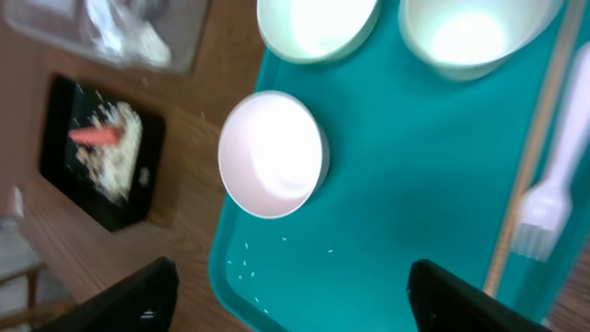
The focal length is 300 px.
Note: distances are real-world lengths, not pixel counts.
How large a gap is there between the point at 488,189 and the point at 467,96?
7.7 cm

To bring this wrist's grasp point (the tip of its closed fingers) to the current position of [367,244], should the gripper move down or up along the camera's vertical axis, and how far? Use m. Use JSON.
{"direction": "down", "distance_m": 0.041}

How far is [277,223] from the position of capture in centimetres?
33.5

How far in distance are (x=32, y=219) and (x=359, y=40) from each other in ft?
2.467

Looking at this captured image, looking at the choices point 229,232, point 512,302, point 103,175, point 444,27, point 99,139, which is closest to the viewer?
point 444,27

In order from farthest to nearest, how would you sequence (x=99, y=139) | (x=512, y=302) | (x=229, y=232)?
1. (x=99, y=139)
2. (x=229, y=232)
3. (x=512, y=302)

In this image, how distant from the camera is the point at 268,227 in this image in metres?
0.340

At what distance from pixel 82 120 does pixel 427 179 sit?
56.0cm

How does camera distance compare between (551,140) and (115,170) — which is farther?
(115,170)

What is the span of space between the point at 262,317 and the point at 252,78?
0.911 ft

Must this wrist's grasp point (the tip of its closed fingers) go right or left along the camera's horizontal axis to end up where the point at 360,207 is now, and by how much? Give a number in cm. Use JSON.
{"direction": "right", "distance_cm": 6.6}

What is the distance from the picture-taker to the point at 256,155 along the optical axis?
332 mm

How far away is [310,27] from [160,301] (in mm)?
275

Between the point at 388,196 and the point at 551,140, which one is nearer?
the point at 551,140

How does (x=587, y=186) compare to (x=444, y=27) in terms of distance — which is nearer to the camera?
(x=444, y=27)

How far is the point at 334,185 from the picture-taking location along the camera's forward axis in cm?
30.0

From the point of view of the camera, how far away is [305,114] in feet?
0.924

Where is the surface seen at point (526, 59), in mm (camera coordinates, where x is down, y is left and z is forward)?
(-79, -176, 223)

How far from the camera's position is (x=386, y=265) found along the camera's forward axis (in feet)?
0.908

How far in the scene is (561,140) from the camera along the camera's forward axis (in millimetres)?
209

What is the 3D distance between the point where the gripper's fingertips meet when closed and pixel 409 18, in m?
0.170

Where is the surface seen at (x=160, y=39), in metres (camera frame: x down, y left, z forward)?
(-0.173, 0.181, 0.409)

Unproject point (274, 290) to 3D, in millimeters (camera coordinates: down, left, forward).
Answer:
(142, 21, 338)

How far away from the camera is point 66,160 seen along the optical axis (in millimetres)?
554

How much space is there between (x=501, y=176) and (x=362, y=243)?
129 millimetres

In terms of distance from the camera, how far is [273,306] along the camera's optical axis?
1.114 feet

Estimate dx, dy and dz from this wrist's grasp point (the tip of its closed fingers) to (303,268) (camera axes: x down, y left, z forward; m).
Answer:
(0.076, -0.012, 0.225)
